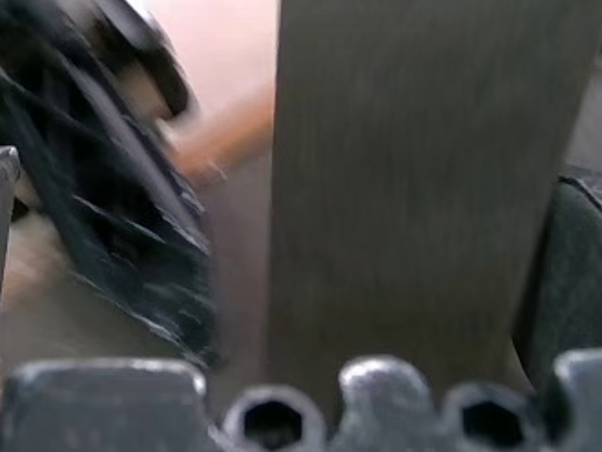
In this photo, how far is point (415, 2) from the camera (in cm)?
8.3

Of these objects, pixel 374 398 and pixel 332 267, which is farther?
pixel 332 267

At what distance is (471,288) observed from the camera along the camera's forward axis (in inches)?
3.62

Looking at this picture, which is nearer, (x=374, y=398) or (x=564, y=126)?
(x=374, y=398)

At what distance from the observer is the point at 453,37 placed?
3.31 inches

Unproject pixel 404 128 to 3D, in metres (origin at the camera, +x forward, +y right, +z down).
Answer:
(0.090, 0.012, -0.012)

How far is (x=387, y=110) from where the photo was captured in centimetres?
8.9

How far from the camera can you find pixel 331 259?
0.099 meters

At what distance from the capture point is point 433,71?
86 millimetres

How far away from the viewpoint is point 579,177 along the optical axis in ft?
0.283

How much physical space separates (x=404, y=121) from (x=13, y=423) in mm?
58

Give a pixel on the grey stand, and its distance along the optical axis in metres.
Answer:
(475, 48), 0.084 metres

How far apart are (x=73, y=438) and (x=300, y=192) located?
0.176 feet

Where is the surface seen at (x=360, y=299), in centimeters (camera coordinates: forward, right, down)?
(10.0, 0.8, 1.0)

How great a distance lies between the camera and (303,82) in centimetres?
8.8

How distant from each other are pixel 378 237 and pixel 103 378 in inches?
1.98
